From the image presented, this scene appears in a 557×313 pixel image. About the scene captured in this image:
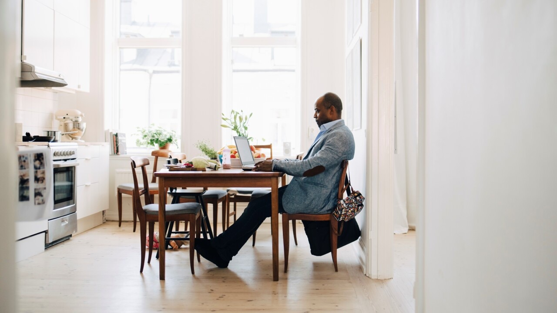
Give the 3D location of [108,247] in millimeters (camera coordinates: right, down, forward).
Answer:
(-1625, 870, 3529)

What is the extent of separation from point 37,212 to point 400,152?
4.21 m

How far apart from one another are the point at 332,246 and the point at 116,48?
13.6 feet

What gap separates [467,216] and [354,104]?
251 cm

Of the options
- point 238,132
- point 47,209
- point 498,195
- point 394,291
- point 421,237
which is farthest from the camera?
point 238,132

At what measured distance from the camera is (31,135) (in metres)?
4.10

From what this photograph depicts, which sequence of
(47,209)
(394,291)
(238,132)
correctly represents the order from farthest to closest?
1. (238,132)
2. (394,291)
3. (47,209)

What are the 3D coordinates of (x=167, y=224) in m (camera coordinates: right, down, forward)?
(-1.01, 0.62, 3.36)

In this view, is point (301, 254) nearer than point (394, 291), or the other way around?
point (394, 291)

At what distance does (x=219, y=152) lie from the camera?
3.58 meters

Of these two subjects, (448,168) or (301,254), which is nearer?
(448,168)

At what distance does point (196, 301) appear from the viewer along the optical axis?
2227 mm

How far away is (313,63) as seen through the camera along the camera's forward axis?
475cm

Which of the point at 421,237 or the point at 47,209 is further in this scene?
the point at 421,237

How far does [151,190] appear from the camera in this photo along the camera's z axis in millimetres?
4121

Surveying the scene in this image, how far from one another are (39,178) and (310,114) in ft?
13.9

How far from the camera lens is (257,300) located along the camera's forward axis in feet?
7.38

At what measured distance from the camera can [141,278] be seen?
2.66 metres

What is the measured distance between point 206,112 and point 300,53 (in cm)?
145

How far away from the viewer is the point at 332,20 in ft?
15.5

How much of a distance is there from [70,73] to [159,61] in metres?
1.22

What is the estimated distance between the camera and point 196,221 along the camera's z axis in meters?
3.19

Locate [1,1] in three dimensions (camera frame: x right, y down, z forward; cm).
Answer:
(-40, -22, 54)
